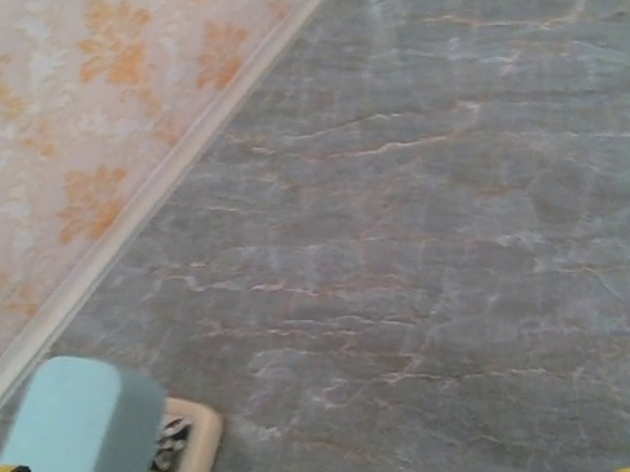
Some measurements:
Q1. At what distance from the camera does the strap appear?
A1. I can't find the strap in this picture.

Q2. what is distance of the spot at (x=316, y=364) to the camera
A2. Close to 0.222 metres.

